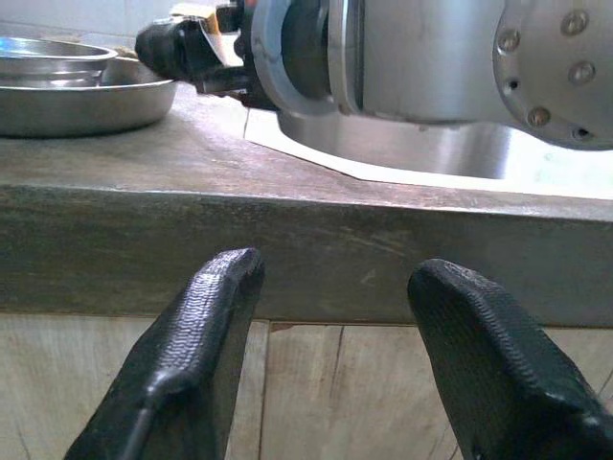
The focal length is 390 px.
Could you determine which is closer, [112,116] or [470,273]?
[470,273]

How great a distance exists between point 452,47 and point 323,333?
0.196 meters

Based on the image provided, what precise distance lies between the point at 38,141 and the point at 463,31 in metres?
0.242

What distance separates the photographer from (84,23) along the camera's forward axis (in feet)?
2.100

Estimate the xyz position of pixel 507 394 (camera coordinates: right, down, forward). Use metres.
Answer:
(0.031, 0.026, 0.061)

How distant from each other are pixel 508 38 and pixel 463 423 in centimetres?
10.9

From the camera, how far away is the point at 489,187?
0.248m

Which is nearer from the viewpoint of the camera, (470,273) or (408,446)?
(470,273)

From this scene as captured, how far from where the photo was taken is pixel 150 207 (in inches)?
7.42

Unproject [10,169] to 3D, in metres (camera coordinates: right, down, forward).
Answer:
(-0.151, -0.029, 0.193)

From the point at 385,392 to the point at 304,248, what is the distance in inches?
6.56

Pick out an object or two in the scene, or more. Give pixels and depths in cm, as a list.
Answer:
- counter (286, 241): 20.3 cm

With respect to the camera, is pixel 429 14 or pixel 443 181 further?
pixel 443 181

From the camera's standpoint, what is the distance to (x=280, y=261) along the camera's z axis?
20.9 cm

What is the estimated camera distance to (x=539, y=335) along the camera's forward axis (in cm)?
6.6

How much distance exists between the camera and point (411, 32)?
0.407 ft

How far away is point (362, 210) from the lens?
199 mm

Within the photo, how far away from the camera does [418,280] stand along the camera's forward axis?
10.1cm
